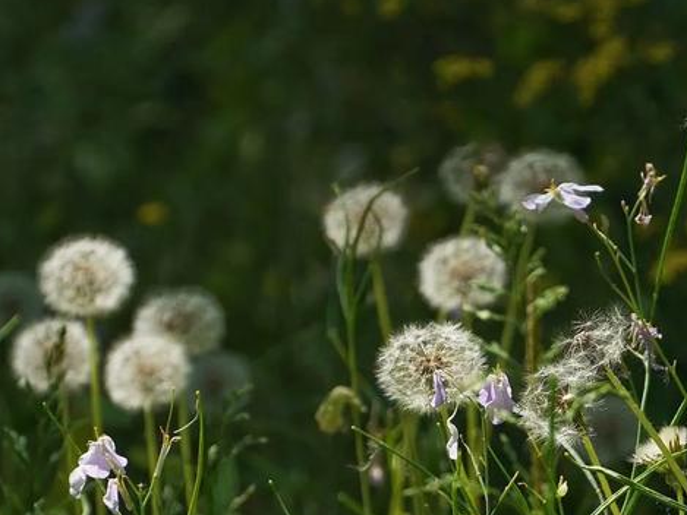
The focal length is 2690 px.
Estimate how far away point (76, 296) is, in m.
1.433
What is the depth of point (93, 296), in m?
1.434
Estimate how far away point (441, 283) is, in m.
1.419
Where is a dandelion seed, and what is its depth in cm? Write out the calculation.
Location: (431, 366)
Edge pixels: (378, 376), (484, 356)
Size in pixels = √((484 − 378)² + (376 − 356)²) = 108 px
Physical size ≈ 4.5 cm
Depth = focal length × physical size / size in pixels = 2690 × 4.5 / 108 = 112.1 cm
